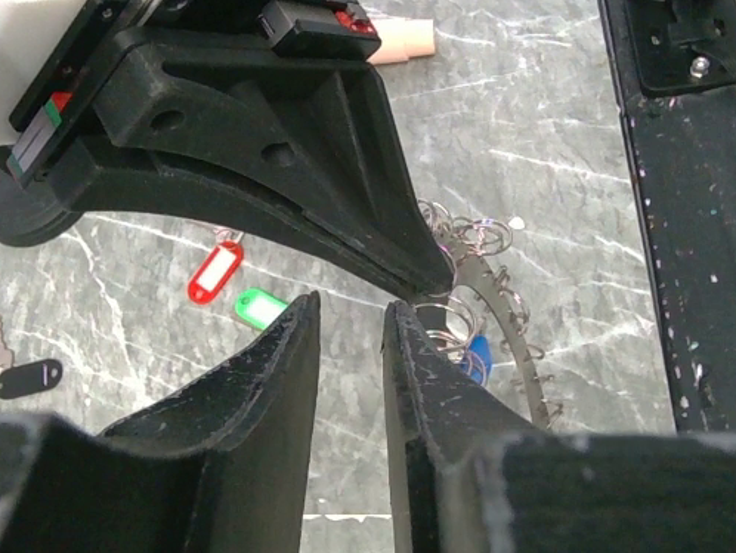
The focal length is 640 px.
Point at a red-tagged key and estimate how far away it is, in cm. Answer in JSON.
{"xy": [207, 281], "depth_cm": 43.9}
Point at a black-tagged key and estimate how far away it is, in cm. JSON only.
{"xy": [25, 380], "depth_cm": 44.0}
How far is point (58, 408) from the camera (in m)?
0.427
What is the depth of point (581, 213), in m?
0.398
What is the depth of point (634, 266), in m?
0.376
